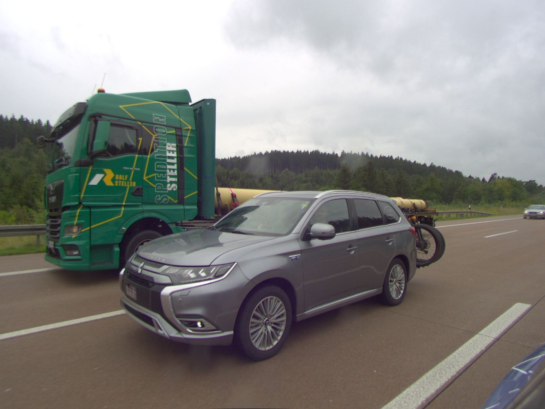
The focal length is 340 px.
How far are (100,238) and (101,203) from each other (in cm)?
70

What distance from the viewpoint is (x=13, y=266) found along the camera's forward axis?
7.35 metres

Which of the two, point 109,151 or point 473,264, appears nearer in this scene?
point 109,151

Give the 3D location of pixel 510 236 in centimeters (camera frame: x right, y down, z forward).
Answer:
(1061, 136, 1584)

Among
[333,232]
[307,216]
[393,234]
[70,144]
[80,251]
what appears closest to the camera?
[333,232]

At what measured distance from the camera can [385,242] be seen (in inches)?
195

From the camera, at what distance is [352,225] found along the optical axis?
4.82 m

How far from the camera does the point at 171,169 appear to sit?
22.6ft

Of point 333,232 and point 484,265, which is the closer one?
point 333,232

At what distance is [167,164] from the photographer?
22.5 ft

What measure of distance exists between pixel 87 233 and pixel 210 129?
3.58 meters

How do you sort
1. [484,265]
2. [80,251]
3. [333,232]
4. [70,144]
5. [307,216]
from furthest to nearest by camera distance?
[484,265]
[70,144]
[80,251]
[307,216]
[333,232]

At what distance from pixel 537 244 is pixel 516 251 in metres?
3.08

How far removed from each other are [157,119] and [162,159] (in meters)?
0.81

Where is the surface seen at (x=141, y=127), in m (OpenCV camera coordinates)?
(-2.46, -1.40, 6.20)

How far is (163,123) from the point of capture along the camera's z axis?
6.83m

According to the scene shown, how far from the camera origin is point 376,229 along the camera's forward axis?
15.6 ft

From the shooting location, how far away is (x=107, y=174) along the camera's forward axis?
6.08 metres

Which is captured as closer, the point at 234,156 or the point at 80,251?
the point at 80,251

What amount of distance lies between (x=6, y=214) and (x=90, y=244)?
21.9 meters

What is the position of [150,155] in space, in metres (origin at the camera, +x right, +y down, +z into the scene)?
(-2.45, -0.94, 6.64)

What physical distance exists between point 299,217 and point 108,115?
3919 mm

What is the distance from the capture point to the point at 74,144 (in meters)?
7.55
